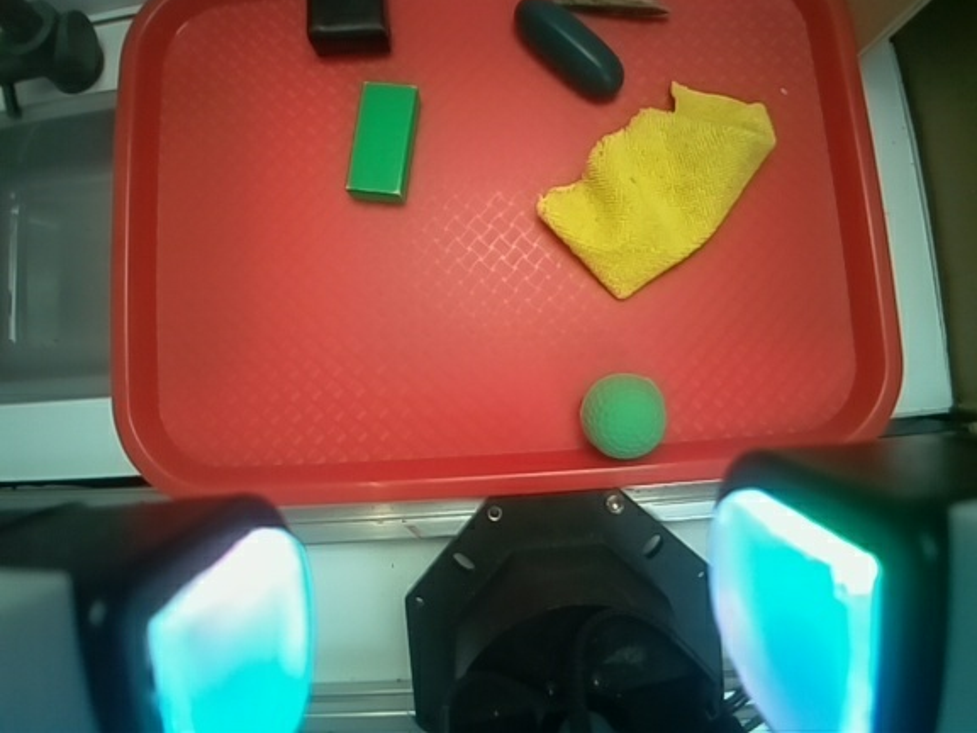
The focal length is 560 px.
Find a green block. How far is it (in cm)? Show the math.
Pixel: (384, 141)
Opposite edges: (375, 200), (392, 83)
Apparent size = √((392 - 375)² + (200 - 83)²) = 118 px
Physical size ≈ 6.3 cm
Depth = focal length × physical size / apparent size = 560 × 6.3 / 118 = 29.9 cm
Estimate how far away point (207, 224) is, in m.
0.29
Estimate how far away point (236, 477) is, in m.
0.27
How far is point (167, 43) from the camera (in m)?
0.29
